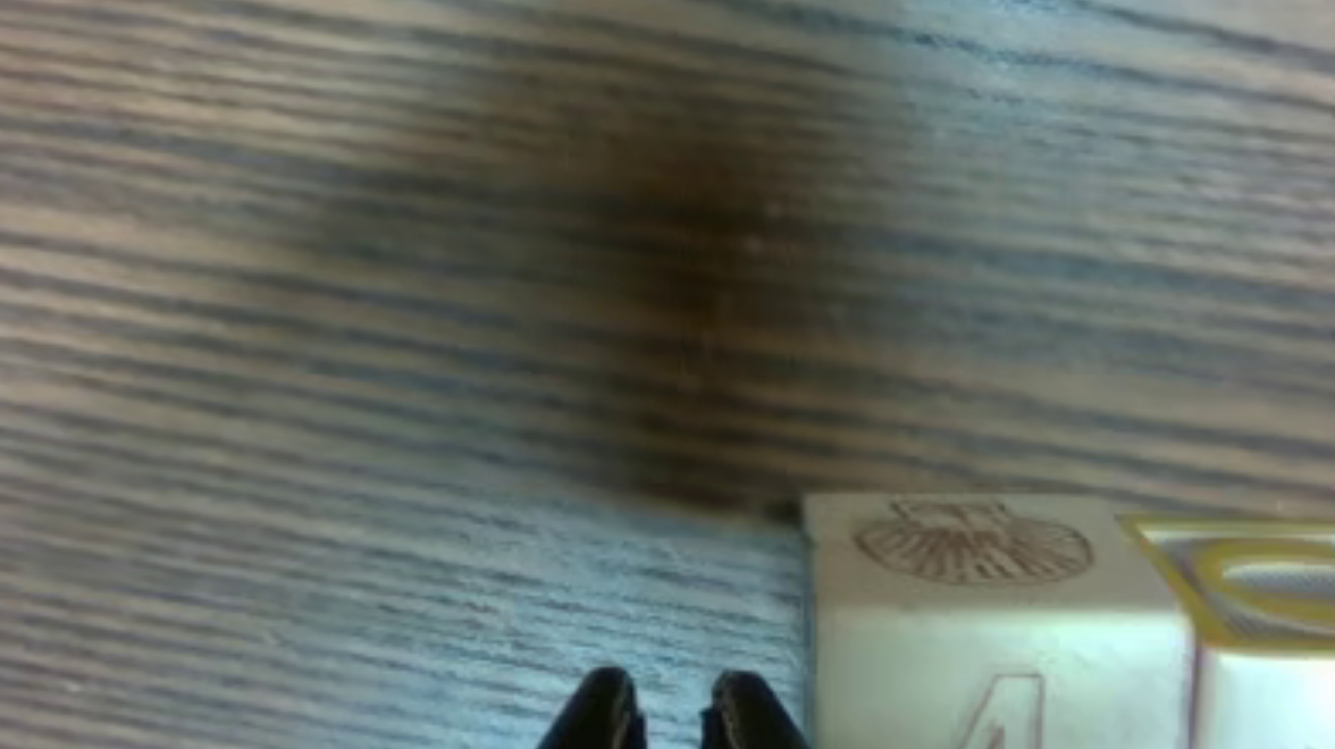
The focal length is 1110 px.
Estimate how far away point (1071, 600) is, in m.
0.09
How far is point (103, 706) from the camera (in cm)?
13.0
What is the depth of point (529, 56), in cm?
11.2
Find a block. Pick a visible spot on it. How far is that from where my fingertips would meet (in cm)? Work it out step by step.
Where the fingertips would meet: at (665, 735), depth: about 9.5 cm
Block: at (999, 617), depth: about 8.7 cm
Ahead = object depth - fingertip depth = 8.7 - 9.5 = -0.8 cm
Right of the fingertips: about 2.6 cm
Down from the fingertips: about -1.2 cm
Distance = sqrt(ahead^2 + right^2 + down^2) = sqrt((-0.8)^2 + 2.6^2 + (-1.2)^2) = 3.0 cm
